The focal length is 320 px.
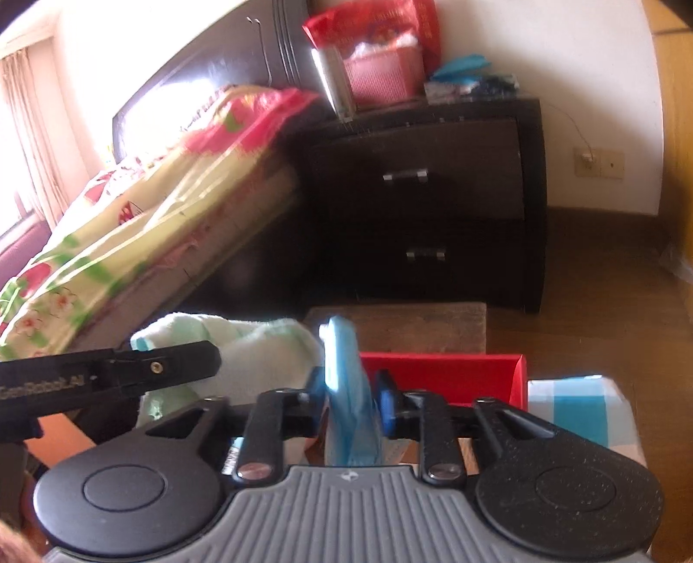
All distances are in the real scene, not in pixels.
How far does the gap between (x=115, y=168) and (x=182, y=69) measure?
1.634ft

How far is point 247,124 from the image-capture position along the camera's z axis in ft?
2.215

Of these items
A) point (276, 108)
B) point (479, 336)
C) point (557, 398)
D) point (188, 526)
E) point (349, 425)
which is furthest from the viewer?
point (276, 108)

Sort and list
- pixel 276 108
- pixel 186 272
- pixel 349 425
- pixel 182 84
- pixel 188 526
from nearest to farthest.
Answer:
pixel 188 526 < pixel 349 425 < pixel 186 272 < pixel 276 108 < pixel 182 84

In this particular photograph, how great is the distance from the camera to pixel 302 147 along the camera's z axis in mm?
651

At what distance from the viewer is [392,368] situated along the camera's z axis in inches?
10.60

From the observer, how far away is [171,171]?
61.5cm

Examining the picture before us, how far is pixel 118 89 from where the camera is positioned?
1.190 m

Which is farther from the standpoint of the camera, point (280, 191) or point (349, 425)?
point (280, 191)

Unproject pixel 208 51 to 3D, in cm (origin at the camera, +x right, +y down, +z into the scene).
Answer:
(-52.0, -92.4, 84.0)

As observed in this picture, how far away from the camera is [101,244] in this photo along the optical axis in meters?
0.422

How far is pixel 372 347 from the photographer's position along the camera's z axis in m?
0.406

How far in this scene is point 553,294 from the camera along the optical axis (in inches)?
27.37

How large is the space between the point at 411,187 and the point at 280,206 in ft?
0.953

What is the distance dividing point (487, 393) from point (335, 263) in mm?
623

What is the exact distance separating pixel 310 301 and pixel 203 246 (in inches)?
12.92

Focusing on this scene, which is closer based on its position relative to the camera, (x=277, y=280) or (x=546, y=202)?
(x=546, y=202)

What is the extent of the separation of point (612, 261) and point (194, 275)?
3.448 ft

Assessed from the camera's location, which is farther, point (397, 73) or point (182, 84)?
point (182, 84)

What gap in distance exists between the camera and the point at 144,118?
117.2 cm

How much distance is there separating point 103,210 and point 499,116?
31.77 inches

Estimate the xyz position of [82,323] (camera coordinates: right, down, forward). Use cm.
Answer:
(-35.2, 2.8, 32.0)

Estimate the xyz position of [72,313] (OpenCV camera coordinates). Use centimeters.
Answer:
(-39.2, 1.6, 33.3)
